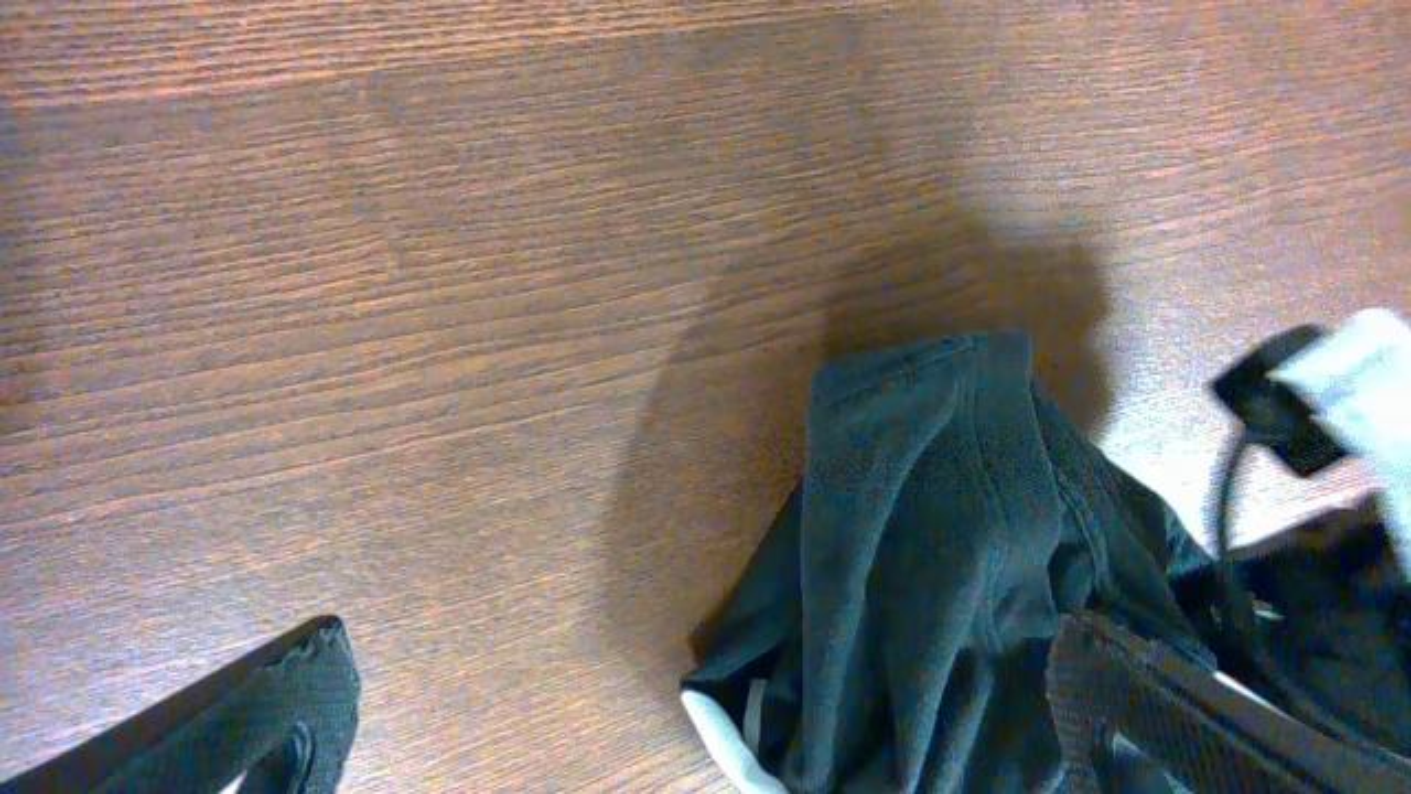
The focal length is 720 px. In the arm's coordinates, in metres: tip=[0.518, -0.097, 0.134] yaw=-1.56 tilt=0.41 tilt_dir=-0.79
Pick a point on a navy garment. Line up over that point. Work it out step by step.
Navy garment: pixel (962, 528)
Spot straight below the gripper: (571, 431)
Error right in the picture ~ 0.110 m
Error up in the picture ~ -0.024 m
Picture right, in the arm's axes = (cos(yaw), sin(yaw)) = (cos(-1.56), sin(-1.56)) = (0.011, -1.000)
Picture up, in the arm's axes = (-sin(yaw), cos(yaw)) = (1.000, 0.011)
Move = error right * picture right + error up * picture up = 0.110 * (0.011, -1.000) + (-0.024) * (1.000, 0.011) = (-0.023, -0.110) m
New position = tip + move = (0.518, -0.097) + (-0.023, -0.110) = (0.495, -0.207) m
Distance to move = sqrt((-0.023)**2 + (-0.110)**2) = 0.112 m
Lined up to begin with (within 0.02 m)? 0.112 >= 0.02, so no
